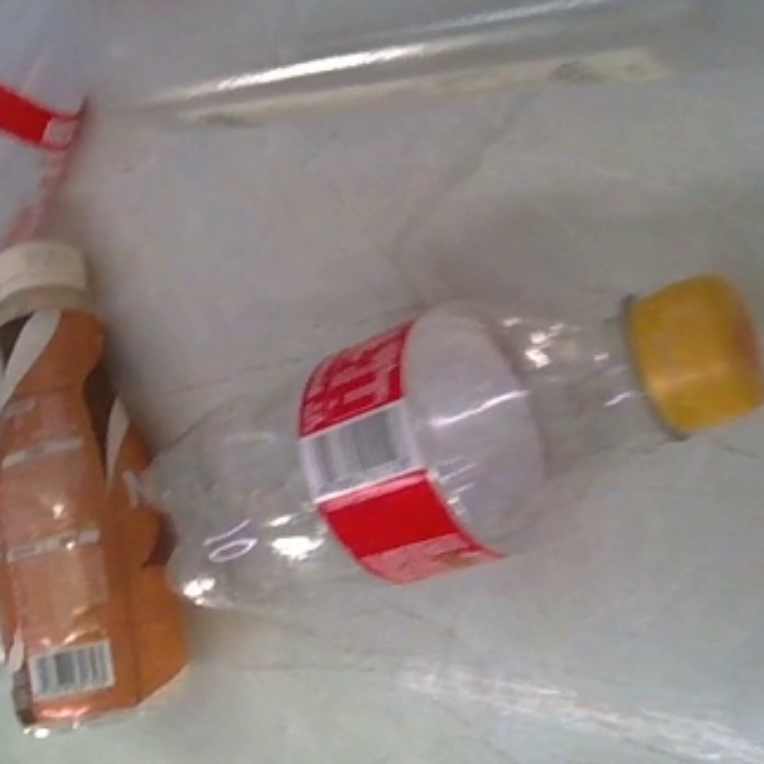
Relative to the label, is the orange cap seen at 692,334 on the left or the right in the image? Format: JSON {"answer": "right"}
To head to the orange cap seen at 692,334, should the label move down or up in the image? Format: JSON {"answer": "up"}
